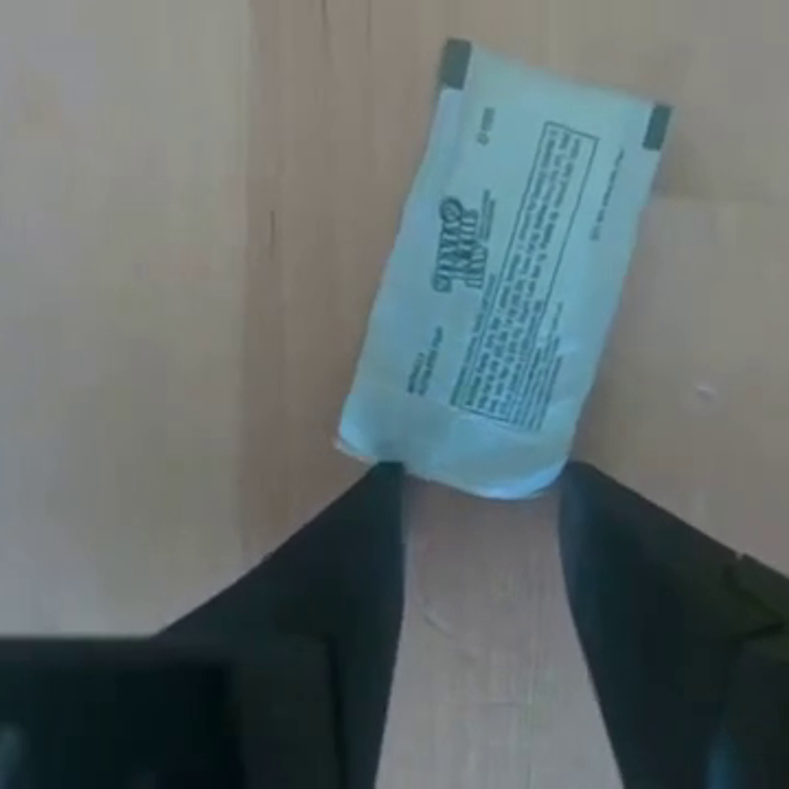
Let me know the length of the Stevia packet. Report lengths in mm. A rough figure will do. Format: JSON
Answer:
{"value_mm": 58}
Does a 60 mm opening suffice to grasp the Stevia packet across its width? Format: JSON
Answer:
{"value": true}
